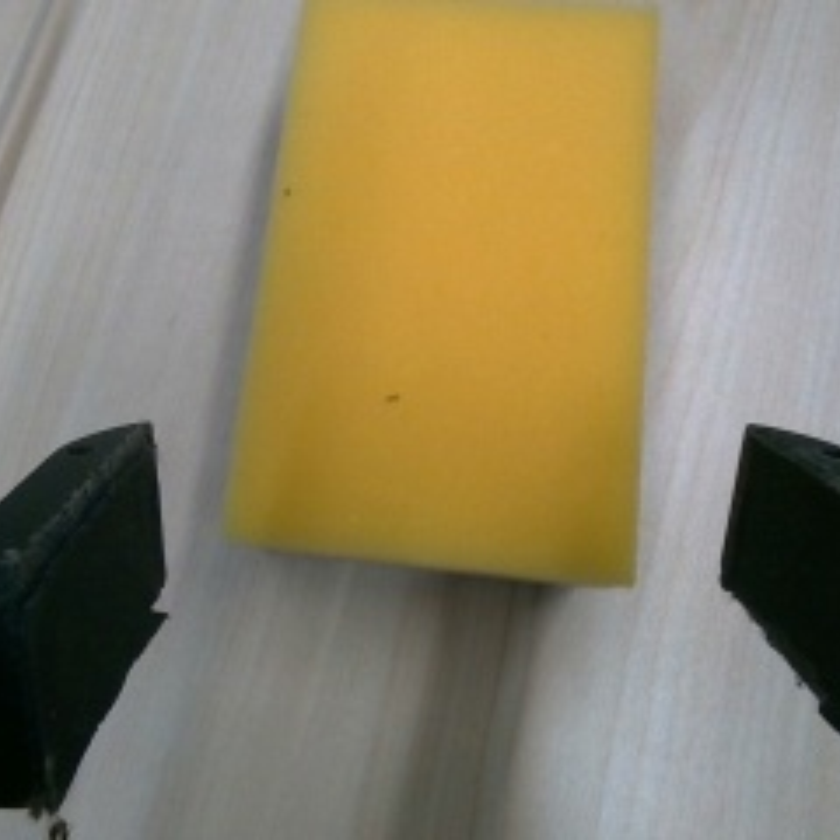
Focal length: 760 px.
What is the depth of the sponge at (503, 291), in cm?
13.5
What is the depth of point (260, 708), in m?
0.153
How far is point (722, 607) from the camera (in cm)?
15.5
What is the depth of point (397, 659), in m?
0.154
